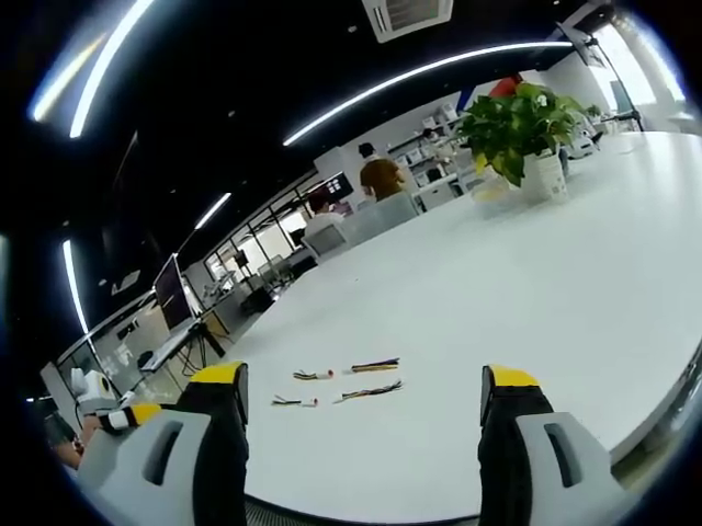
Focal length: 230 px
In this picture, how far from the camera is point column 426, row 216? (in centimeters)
107.2 centimeters
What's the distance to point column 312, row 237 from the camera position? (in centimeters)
253.2 centimeters
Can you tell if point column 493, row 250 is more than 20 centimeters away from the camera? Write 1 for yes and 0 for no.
1
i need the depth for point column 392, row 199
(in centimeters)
134.1 centimeters
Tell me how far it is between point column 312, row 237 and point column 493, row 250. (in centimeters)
229.4 centimeters
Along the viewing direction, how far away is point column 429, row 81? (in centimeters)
376.9 centimeters
